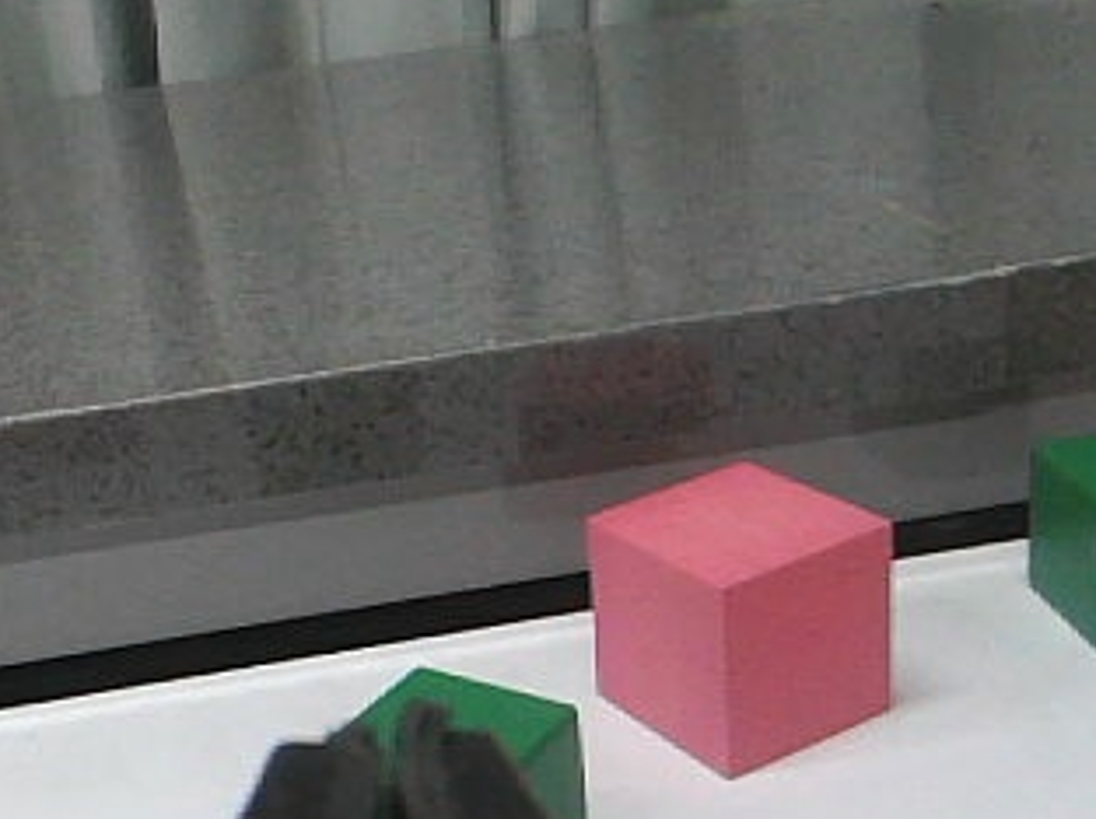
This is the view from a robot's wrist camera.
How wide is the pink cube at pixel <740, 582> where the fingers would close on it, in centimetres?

8.1 centimetres.

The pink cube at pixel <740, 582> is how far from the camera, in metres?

0.449 metres.

